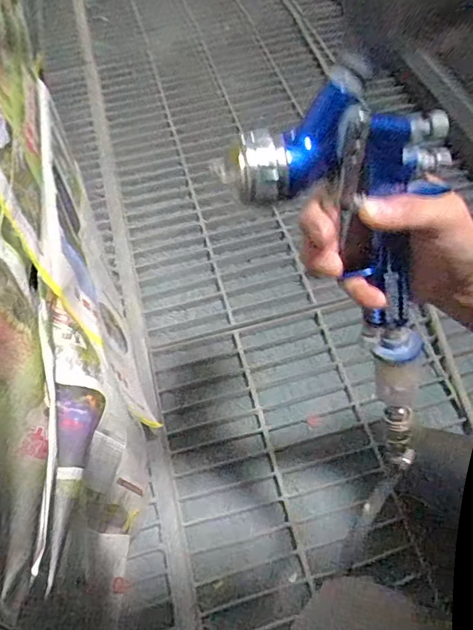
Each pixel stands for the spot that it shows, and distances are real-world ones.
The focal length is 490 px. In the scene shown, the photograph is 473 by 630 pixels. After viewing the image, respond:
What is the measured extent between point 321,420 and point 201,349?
28.6 centimetres

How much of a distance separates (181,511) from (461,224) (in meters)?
0.721

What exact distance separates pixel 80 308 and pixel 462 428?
0.732m

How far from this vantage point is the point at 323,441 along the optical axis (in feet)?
2.968

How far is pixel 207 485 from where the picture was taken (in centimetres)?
86.7

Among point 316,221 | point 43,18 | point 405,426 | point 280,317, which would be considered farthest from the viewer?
point 43,18

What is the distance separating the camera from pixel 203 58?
154.8cm

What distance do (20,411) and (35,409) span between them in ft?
0.061

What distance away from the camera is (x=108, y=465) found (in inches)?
22.72

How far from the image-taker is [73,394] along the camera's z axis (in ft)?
1.681

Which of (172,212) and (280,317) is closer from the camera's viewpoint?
(280,317)

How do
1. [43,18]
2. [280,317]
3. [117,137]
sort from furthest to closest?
[43,18] → [117,137] → [280,317]

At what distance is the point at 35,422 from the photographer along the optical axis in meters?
0.385

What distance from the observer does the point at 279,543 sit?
817 mm

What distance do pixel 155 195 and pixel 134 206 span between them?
65mm

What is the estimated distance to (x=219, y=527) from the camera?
83.4cm

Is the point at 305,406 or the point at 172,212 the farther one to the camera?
the point at 172,212

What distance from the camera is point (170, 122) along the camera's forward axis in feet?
4.593

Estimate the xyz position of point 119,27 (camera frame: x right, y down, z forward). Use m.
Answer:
(-0.401, -0.984, 1.661)

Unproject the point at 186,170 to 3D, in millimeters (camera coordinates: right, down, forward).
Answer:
(-136, -390, 1308)

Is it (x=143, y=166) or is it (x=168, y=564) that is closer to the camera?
(x=168, y=564)

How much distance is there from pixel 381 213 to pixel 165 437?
0.725m

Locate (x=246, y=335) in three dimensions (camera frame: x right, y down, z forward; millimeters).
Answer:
(22, 44, 1035)
